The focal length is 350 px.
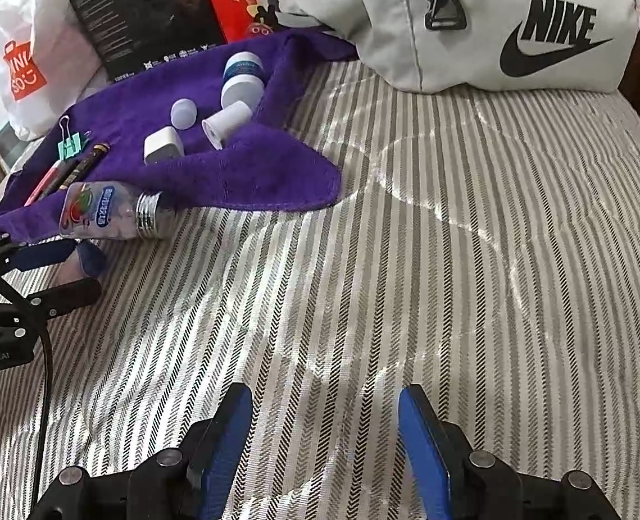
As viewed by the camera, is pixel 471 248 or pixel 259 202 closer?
pixel 471 248

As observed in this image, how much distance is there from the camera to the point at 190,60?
1.046 ft

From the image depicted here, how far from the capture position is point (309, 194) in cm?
19.5

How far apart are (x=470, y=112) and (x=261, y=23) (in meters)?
0.258

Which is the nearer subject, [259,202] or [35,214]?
[259,202]

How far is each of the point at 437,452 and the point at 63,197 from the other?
289 mm

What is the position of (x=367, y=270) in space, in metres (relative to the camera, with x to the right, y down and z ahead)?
(0.023, 0.005, 0.169)

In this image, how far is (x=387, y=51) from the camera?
23.0 centimetres

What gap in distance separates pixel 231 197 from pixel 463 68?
0.631 feet

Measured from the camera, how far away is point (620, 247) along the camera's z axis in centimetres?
15.0

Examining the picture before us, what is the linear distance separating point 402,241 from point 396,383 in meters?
0.074

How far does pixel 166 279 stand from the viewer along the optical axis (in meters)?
0.192

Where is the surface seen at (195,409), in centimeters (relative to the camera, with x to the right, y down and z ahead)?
(-5.9, 6.8, 14.2)

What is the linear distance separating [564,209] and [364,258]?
0.130m

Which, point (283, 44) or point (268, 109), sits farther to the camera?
point (283, 44)

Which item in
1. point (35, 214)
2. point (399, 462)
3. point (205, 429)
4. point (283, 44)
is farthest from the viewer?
point (283, 44)

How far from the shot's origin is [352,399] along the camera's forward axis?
0.445 ft

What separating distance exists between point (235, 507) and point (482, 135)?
265 millimetres

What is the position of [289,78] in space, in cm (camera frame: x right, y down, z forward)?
(-2.5, -14.7, 25.2)

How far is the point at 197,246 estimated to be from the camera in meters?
0.200

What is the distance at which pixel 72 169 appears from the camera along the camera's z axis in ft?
0.961

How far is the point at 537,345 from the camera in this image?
132 mm

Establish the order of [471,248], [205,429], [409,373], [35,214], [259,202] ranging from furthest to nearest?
[35,214] > [259,202] > [471,248] > [409,373] > [205,429]
